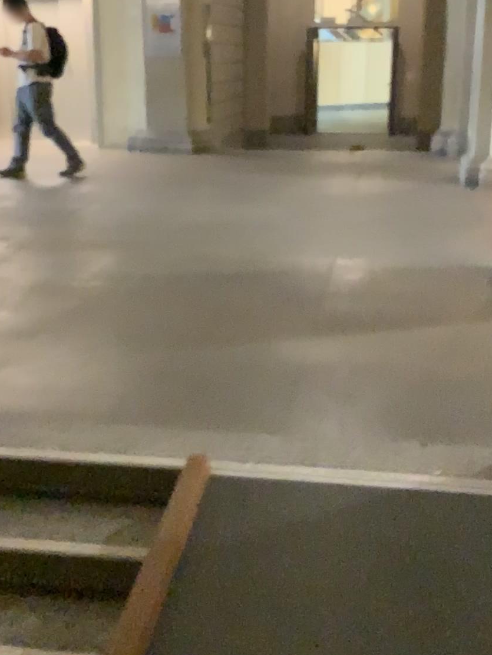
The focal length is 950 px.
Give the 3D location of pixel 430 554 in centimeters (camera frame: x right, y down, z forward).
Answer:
(48, 59, 248)

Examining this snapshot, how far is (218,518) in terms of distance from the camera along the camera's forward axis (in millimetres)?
2655

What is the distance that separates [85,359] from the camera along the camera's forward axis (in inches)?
154

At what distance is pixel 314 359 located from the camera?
390 centimetres

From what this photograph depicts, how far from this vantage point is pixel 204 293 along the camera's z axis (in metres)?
4.88

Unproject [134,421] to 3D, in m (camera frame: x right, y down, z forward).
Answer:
(-0.39, 0.33, 3.28)

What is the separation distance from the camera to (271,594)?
234 centimetres

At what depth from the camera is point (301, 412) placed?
3.35m

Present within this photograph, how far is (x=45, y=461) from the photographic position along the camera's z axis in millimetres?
3004

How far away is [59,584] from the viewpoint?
274 cm

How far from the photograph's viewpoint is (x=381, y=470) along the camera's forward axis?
2.91 meters
